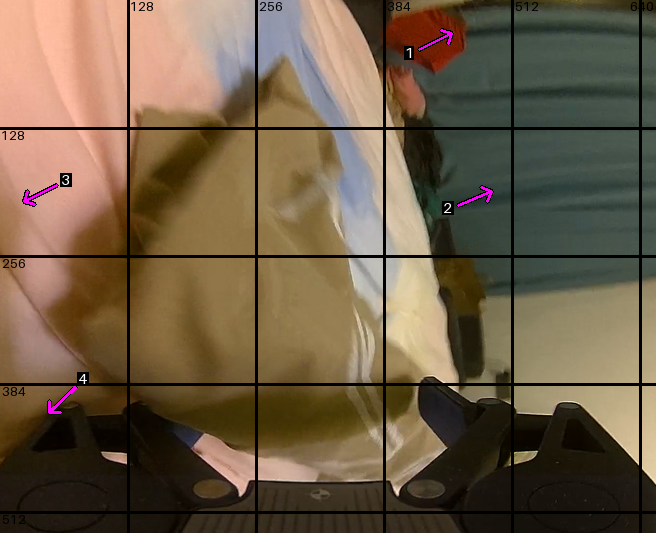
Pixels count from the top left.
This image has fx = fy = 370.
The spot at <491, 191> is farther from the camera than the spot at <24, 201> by 162.5 cm.
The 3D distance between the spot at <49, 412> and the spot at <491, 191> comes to 190.8 cm.
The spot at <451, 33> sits 99.8 cm from the camera.
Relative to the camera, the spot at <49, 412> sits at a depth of 7.4 cm.
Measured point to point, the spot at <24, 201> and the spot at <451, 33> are 130.8 cm apart.
